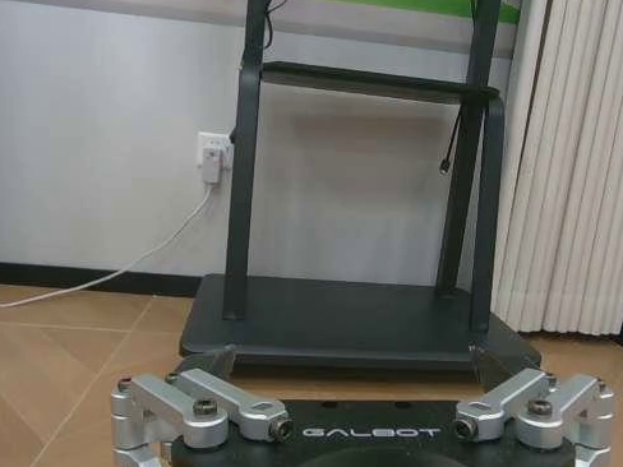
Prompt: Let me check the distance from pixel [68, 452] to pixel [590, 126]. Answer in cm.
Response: 122.3

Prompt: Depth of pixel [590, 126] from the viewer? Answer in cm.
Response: 114.6

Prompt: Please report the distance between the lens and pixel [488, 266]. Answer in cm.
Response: 104.7

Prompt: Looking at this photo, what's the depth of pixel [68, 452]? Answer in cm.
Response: 70.6

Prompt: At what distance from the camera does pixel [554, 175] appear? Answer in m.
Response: 1.160

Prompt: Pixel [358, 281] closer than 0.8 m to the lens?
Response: no

